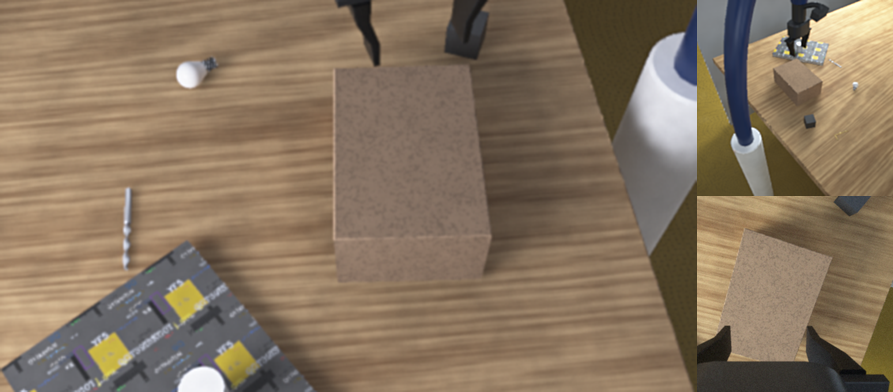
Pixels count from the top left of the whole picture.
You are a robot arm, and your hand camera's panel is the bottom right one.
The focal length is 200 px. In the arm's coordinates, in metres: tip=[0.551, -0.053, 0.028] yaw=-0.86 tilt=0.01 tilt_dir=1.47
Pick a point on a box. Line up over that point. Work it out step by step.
Box: pixel (771, 296)
Where the gripper would land: (772, 302)
Offset right in the picture ~ -0.002 m
Offset up in the picture ~ 0.007 m
Picture right, in the arm's axes = (cos(yaw), sin(yaw)) = (cos(-0.86), sin(-0.86)) = (0.652, -0.758)
Picture up, in the arm's axes = (-sin(yaw), cos(yaw)) = (0.758, 0.652)
Move = offset right * picture right + offset up * picture up = -0.002 * (0.652, -0.758) + 0.007 * (0.758, 0.652) = (0.004, 0.006) m
New position = tip + move = (0.551, -0.053) + (0.004, 0.006) = (0.555, -0.047) m
Length of the move = sqrt(0.004**2 + 0.006**2) = 0.007 m
Lined up to begin with (within 0.02 m)? 0.007 < 0.02, so yes
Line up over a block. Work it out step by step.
Block: pixel (851, 203)
Where the gripper would land: (772, 302)
Offset right in the picture ~ 0.101 m
Offset up in the picture ~ 0.125 m
Picture right, in the arm's axes = (cos(yaw), sin(yaw)) = (cos(-0.86), sin(-0.86)) = (0.652, -0.758)
Picture up, in the arm's axes = (-sin(yaw), cos(yaw)) = (0.758, 0.652)
Move = offset right * picture right + offset up * picture up = 0.101 * (0.652, -0.758) + 0.125 * (0.758, 0.652) = (0.161, 0.005) m
New position = tip + move = (0.551, -0.053) + (0.161, 0.005) = (0.712, -0.048) m
Length of the move = sqrt(0.161**2 + 0.005**2) = 0.161 m
Lined up to begin with (within 0.02 m)? 0.161 >= 0.02, so no
